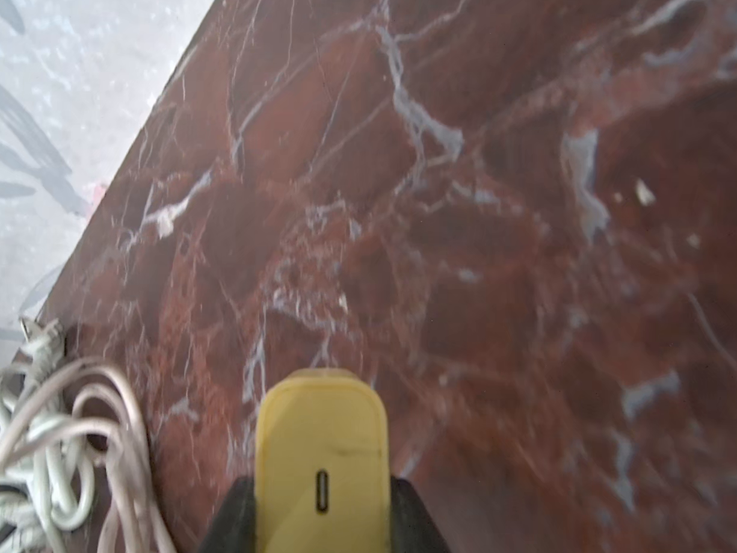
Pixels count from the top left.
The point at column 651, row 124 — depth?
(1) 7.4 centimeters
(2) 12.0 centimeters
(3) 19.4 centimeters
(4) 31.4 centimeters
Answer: 2
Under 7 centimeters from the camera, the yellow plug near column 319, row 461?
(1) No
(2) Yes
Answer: 1
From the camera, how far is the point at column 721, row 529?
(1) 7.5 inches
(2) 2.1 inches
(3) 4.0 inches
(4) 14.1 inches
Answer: 3
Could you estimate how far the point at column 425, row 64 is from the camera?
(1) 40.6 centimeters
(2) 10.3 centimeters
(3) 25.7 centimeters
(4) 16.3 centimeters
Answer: 4
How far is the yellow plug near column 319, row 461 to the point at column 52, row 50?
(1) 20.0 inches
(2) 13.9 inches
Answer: 2
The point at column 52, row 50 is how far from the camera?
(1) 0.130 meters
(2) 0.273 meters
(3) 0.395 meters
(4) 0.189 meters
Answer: 2
